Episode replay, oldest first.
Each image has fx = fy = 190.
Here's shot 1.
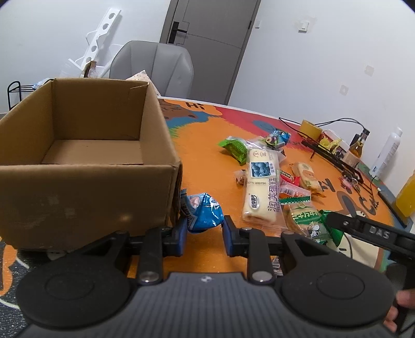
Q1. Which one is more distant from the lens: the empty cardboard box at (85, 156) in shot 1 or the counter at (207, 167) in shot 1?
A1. the counter

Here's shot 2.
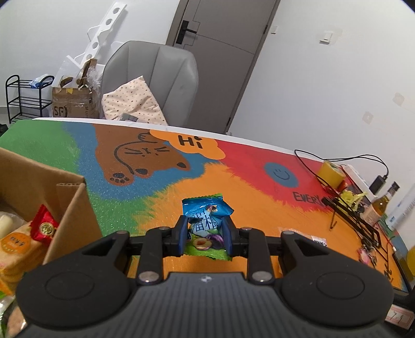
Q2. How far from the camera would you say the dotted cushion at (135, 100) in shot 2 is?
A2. 82.7 centimetres

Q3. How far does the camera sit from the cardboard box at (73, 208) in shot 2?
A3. 9.8 centimetres

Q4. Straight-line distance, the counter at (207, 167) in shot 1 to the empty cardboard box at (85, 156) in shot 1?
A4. 18.4 centimetres

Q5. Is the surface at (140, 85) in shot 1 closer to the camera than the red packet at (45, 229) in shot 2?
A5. no

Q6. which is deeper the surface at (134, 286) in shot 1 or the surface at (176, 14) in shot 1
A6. the surface at (176, 14) in shot 1

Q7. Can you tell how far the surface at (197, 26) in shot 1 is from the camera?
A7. 151.6 centimetres

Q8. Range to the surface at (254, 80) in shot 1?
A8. 162.0 centimetres

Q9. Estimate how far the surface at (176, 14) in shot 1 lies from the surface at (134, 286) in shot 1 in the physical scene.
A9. 207.3 centimetres

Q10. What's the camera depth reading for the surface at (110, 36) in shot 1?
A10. 132.7 centimetres

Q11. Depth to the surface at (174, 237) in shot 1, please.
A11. 10.5 centimetres

